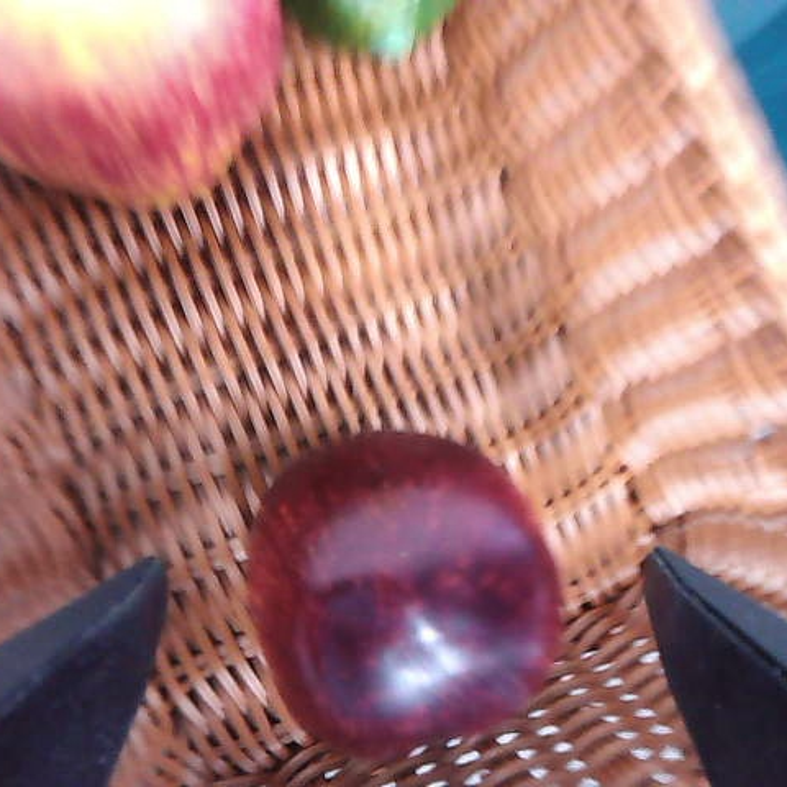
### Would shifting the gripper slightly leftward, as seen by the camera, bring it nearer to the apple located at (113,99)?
Yes.

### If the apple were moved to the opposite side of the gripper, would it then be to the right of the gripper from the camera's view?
Yes.

